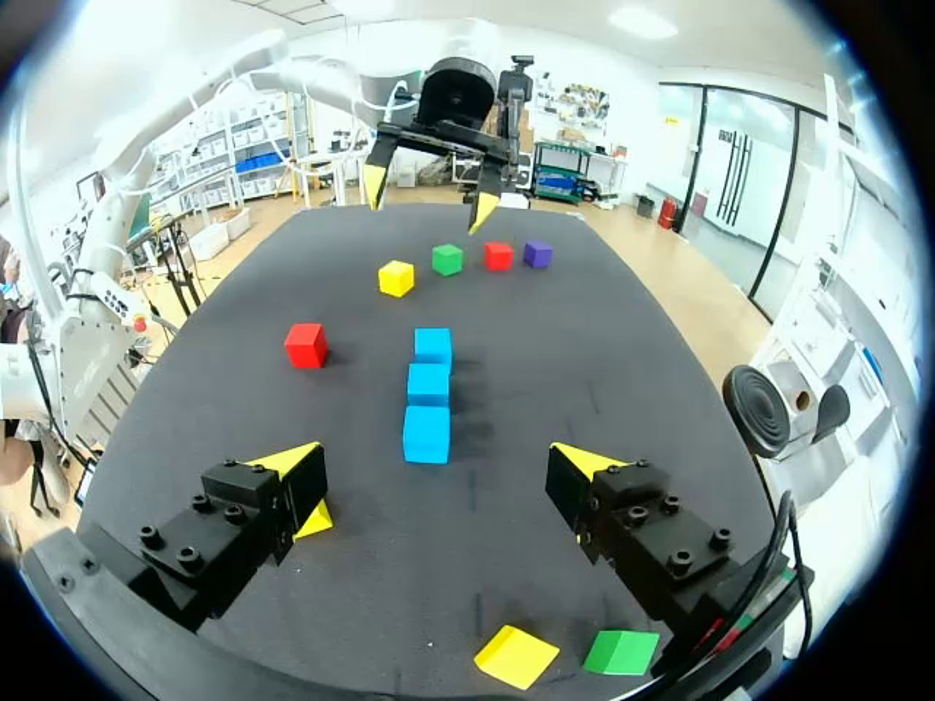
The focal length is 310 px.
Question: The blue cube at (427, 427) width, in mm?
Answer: 29 mm

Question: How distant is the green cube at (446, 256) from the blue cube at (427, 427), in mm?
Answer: 254 mm

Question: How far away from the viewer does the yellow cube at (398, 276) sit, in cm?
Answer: 34.7 cm

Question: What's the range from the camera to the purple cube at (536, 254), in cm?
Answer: 42.0 cm

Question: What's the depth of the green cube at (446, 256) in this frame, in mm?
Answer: 389 mm

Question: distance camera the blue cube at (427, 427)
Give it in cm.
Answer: 19.7 cm

